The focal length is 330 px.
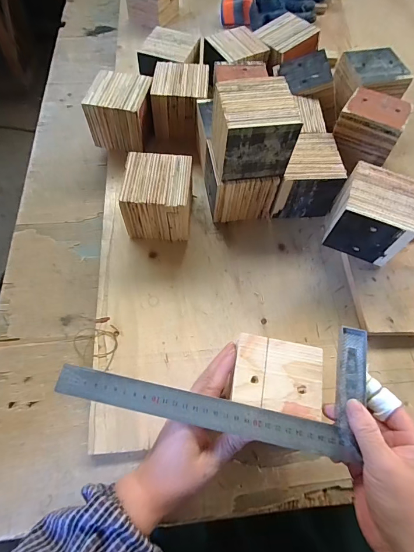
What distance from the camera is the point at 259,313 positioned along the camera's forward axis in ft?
1.531

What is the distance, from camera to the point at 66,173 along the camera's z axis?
588mm

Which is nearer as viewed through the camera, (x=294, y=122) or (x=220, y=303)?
(x=294, y=122)

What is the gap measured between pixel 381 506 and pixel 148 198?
39.4cm

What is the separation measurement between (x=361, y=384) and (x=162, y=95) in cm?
50.4

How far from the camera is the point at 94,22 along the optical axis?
81.1 cm

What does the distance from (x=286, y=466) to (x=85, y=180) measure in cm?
53.0

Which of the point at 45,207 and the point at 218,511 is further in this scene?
the point at 45,207

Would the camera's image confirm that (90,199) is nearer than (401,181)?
No

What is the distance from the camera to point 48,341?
45.4 cm

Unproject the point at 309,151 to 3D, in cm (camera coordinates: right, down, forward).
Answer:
(15.0, -18.3, 48.3)

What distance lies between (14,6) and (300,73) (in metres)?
1.827

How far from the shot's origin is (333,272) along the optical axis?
1.630 ft

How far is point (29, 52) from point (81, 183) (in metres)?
1.738

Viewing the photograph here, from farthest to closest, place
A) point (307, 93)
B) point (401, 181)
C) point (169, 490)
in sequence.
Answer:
point (307, 93)
point (401, 181)
point (169, 490)

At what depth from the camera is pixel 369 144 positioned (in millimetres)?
500

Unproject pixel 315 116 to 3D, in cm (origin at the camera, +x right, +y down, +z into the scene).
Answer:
(17.2, -25.5, 52.3)

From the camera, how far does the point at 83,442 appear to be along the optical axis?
15.90 inches

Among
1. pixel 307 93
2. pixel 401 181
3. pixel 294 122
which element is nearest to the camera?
pixel 294 122

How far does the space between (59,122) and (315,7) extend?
26.41 inches

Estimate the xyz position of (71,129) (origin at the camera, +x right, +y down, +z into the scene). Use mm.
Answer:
(-265, -287, 632)

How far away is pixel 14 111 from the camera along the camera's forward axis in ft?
5.981

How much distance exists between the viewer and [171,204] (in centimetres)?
43.5
